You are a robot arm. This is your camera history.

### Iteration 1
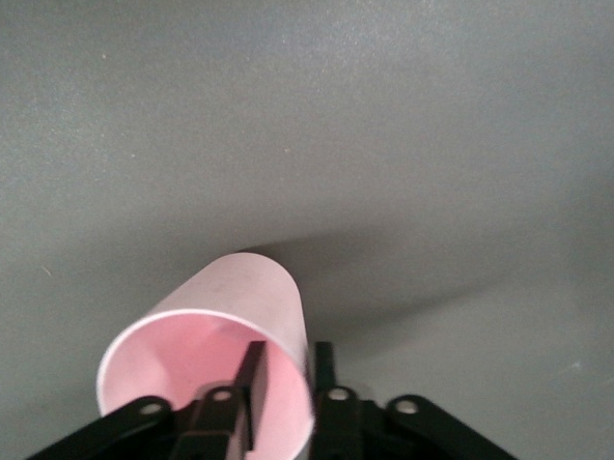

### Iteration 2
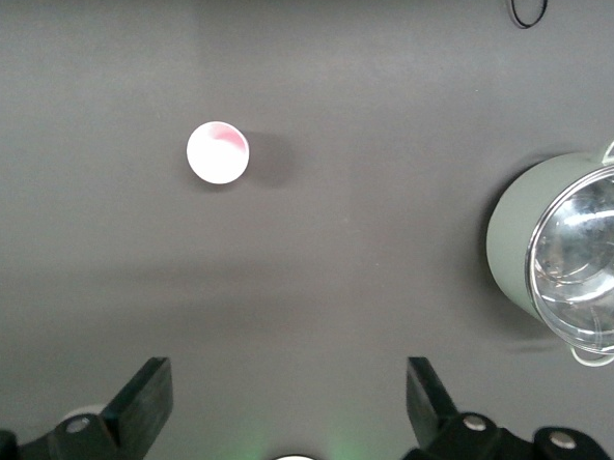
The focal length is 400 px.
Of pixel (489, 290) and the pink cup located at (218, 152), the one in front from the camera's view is the pink cup located at (218, 152).
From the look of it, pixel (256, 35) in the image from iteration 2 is 21.6 inches from the camera.
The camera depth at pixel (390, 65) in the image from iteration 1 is 7.5 inches.
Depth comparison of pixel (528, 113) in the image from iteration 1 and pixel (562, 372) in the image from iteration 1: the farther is pixel (562, 372) in the image from iteration 1.
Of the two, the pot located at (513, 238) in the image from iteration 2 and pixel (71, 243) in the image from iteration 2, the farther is pixel (71, 243) in the image from iteration 2.
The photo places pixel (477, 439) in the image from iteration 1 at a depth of 3.8 inches.
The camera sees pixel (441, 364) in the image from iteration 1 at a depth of 9.2 inches.
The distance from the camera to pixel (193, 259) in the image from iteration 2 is 24.4 inches.
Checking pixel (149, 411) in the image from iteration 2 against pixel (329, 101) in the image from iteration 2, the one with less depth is pixel (149, 411) in the image from iteration 2.
